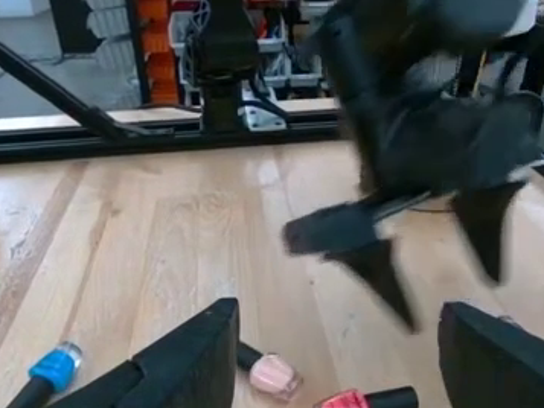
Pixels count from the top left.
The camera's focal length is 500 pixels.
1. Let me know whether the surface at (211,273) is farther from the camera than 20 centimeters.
yes
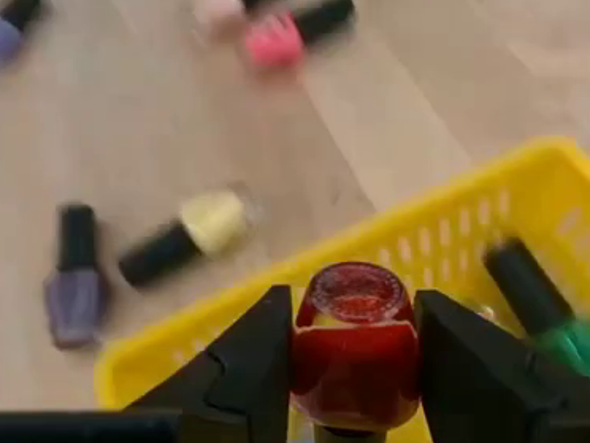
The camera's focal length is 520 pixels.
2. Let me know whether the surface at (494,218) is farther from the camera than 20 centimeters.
no
